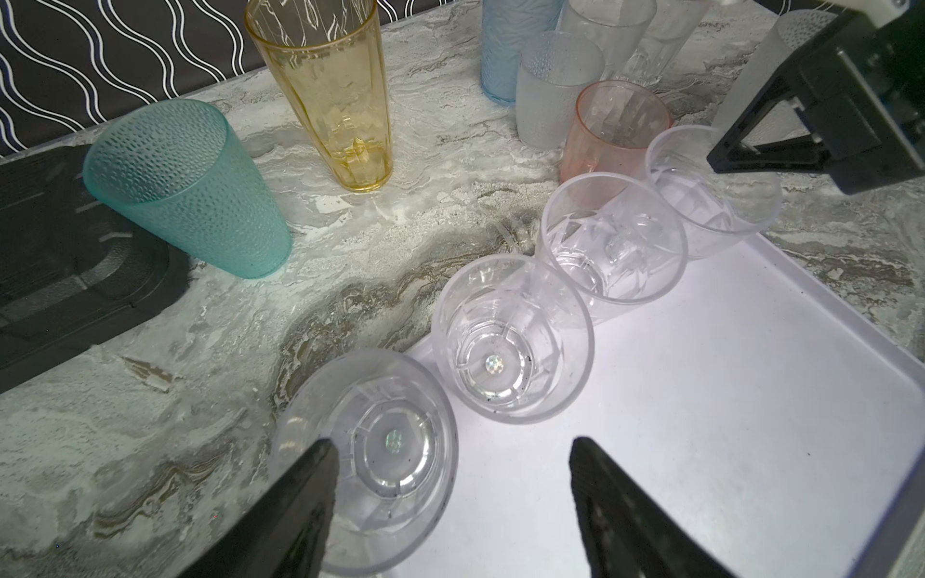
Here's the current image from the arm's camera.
- To measure how far the teal tumbler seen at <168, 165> is from the gripper, holding the tape's zero end at the gripper, which way would the tape run as seen from the camera, left or right?
- left
- If the camera panned left, would the teal tumbler's distance from the centre of the view grow?
- no
- Between saying the tray seen at <753, 400> is on the photo's right and saying it is on the photo's left, which is accurate, the first or the second?
- the first
